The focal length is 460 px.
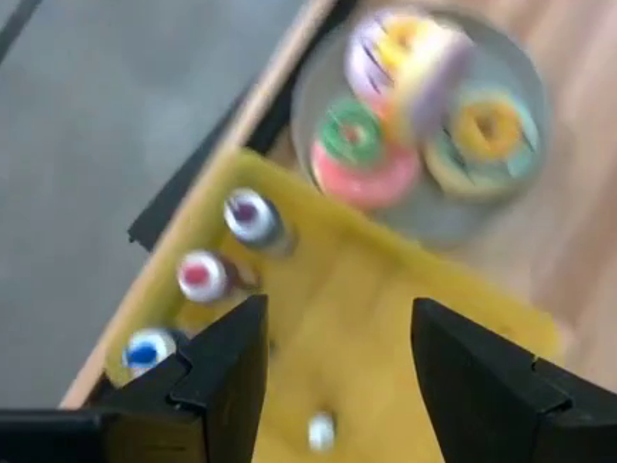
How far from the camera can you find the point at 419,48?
0.909ft

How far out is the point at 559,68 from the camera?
37.1 centimetres

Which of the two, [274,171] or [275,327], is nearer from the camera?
[274,171]

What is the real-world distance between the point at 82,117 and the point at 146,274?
1.194m

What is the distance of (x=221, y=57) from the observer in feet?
4.421

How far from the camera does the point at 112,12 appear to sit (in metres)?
1.431

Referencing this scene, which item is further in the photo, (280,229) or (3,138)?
(3,138)

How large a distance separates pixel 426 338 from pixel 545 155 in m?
0.320

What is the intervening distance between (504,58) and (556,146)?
81 millimetres

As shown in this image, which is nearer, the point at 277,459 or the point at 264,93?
the point at 277,459

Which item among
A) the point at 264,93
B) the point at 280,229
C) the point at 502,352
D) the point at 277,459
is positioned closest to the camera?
the point at 502,352

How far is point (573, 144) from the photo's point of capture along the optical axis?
0.359m

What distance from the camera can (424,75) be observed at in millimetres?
273

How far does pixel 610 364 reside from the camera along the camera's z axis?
32.6 centimetres

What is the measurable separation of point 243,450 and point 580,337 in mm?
332

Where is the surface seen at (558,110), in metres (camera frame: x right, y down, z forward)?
(0.199, -0.096, 0.365)

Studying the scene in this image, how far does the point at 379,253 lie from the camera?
1.196 feet

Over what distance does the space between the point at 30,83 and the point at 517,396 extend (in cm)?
170.4

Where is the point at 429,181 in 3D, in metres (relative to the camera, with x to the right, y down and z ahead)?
(0.096, -0.040, 0.366)

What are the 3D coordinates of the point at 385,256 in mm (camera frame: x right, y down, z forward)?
(60, 20, 363)

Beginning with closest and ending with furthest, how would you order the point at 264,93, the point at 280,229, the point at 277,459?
1. the point at 280,229
2. the point at 277,459
3. the point at 264,93

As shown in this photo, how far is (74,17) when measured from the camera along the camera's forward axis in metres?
1.447

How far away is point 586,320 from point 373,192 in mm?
182
